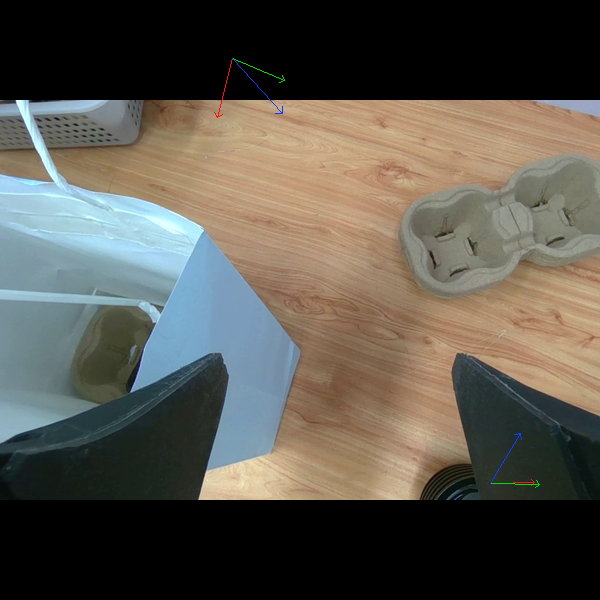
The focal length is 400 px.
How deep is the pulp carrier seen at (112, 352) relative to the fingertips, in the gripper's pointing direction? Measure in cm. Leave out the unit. 15.3
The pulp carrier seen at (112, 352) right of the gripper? No
